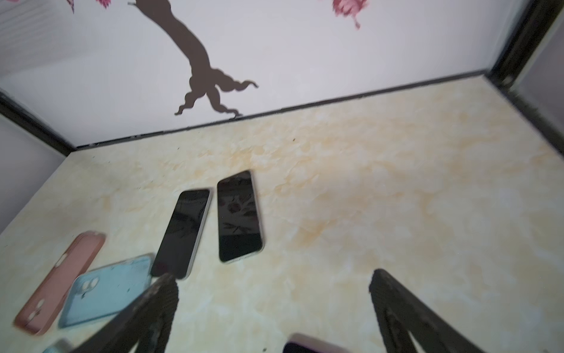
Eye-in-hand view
distance from camera to the back phones at (238, 214)? Answer in cm. Roughly is fine. 33 cm.
Let me know whether pixel (61, 250) is farther from the camera than 70 cm. Nope.
Estimate depth: pixel (331, 331). Answer in cm. Roughly is fine. 23 cm.
